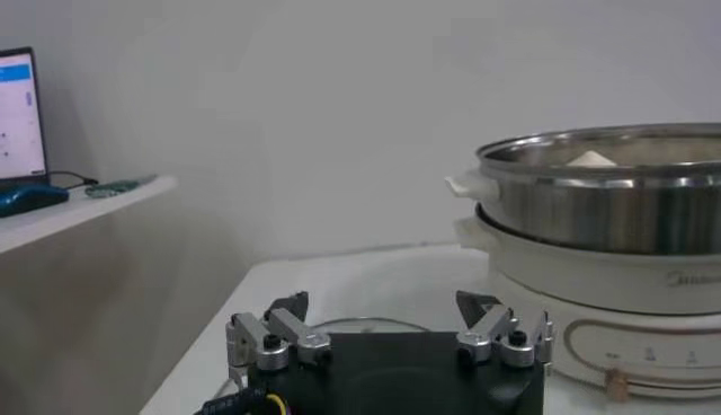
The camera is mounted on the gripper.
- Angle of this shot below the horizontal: 15°
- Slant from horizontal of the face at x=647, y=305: 83°
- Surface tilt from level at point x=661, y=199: 88°
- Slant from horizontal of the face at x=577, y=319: 83°
